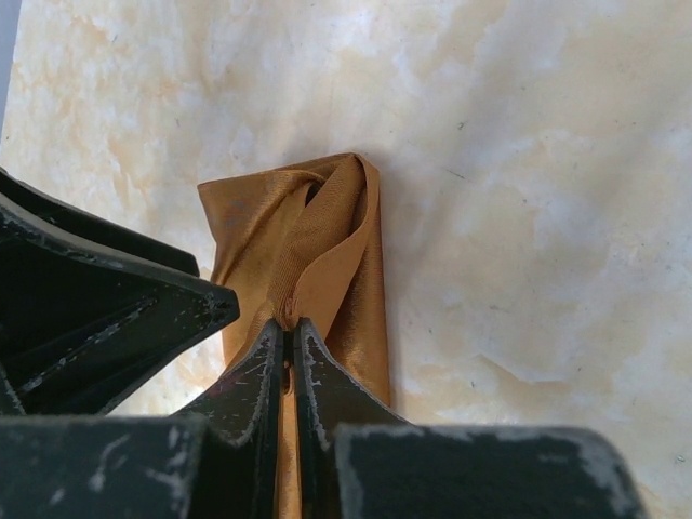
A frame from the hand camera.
**Question:** Please tell me whether point (162,63) or point (218,243) is farther from the camera. Reply in plain English.
**Answer:** Probably point (162,63).

**Question:** How far is point (418,234) from me, looking through this camera? Reply in plain English.
**Answer:** The camera is 17.4 cm from point (418,234).

**Question:** By how much does the camera's distance to point (275,250) exceed its distance to point (95,427)? Reply in plain English.
**Answer:** 15.7 cm.

**Question:** What distance is point (620,374) from the camera at? Reply in plain English.
**Answer:** Point (620,374) sits about 14.1 cm away.

**Question:** If you stretched a string from point (95,427) straight to point (473,333), how long would it be? Reply in plain English.
**Answer:** About 14.7 cm apart.

